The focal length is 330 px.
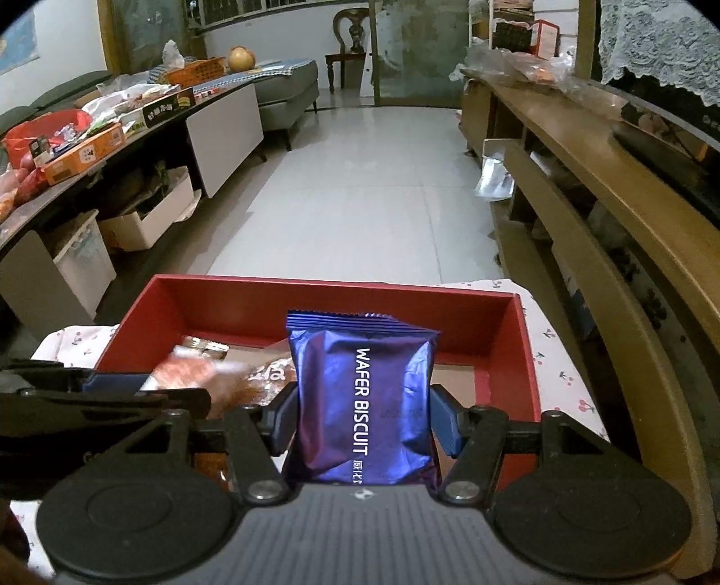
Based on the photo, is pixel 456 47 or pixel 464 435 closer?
pixel 464 435

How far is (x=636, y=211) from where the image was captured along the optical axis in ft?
0.668

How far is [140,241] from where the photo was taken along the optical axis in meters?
0.653

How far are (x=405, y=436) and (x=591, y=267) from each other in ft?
1.001

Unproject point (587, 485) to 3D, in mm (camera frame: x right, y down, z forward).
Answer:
(45, 34, 49)

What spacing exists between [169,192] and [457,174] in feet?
3.215

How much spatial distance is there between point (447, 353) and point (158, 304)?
239 mm

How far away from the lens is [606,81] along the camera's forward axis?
0.406m

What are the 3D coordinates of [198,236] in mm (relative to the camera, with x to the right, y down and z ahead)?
(-512, -241, 943)

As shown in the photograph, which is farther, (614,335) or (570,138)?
(570,138)

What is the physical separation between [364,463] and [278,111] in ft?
4.985

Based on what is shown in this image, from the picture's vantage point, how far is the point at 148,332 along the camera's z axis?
233mm

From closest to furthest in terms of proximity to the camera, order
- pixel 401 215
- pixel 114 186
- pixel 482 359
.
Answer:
pixel 482 359, pixel 114 186, pixel 401 215

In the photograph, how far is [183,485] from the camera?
0.051 metres

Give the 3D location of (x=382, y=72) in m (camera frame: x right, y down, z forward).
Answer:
(0.147, -1.772, 2.008)

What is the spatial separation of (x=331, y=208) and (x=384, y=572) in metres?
1.039

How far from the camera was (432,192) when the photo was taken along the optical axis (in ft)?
3.436

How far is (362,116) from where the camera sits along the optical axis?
185.5 centimetres

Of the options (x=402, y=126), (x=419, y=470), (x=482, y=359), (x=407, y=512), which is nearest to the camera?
(x=407, y=512)

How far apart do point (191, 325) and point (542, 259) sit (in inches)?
23.51

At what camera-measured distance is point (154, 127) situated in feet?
1.901

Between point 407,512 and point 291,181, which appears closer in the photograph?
point 407,512

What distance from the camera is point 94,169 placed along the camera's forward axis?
0.428 meters
